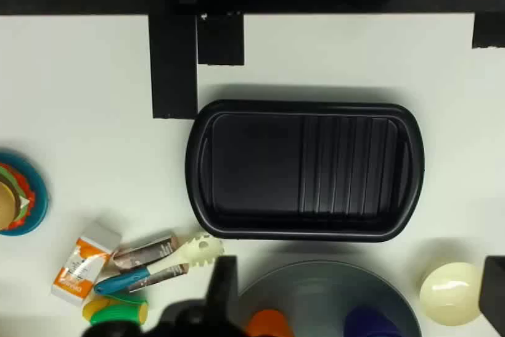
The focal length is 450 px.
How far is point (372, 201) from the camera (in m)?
0.525
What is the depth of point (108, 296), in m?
0.532
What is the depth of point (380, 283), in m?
0.530
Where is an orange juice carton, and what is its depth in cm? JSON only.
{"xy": [97, 244], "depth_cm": 49.6}
